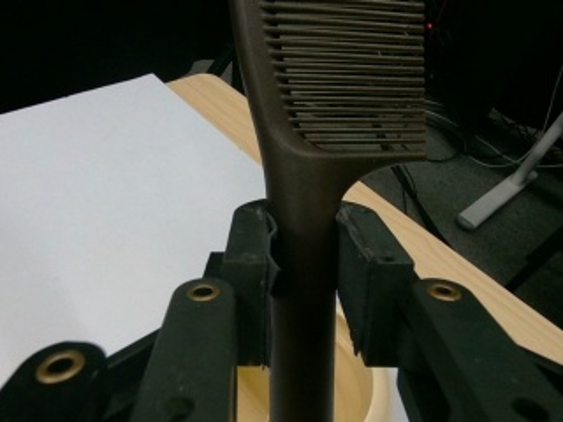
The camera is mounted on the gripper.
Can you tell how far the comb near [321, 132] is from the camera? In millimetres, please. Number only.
95

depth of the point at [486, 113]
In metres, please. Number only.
1.510

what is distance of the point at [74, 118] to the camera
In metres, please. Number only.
0.439

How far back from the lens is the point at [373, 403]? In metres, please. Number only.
0.175

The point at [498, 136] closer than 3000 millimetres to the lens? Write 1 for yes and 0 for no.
1

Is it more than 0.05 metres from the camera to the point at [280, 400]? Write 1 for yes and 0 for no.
1

